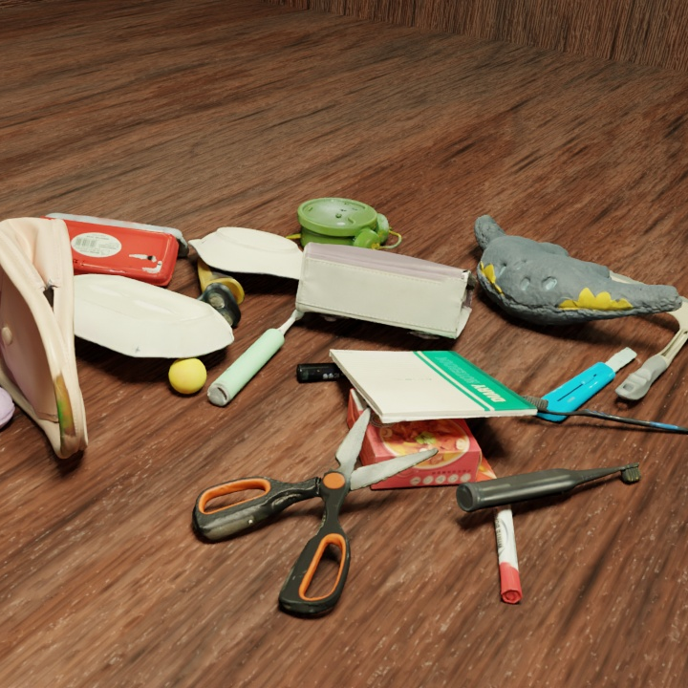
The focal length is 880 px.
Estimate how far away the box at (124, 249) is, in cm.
120.2
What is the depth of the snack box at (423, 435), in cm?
86.2
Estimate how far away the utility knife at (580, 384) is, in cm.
98.9
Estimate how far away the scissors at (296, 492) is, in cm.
75.6
